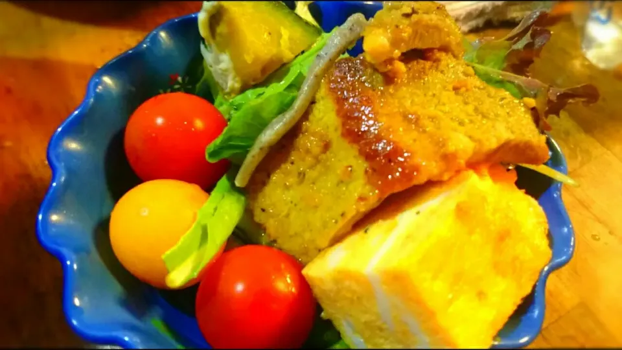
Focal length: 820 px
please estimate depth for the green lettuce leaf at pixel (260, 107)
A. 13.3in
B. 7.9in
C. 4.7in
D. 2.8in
B
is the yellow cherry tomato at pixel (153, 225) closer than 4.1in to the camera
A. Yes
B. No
B
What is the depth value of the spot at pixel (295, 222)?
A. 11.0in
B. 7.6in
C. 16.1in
B
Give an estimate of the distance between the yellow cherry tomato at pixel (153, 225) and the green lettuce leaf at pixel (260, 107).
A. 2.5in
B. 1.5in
B
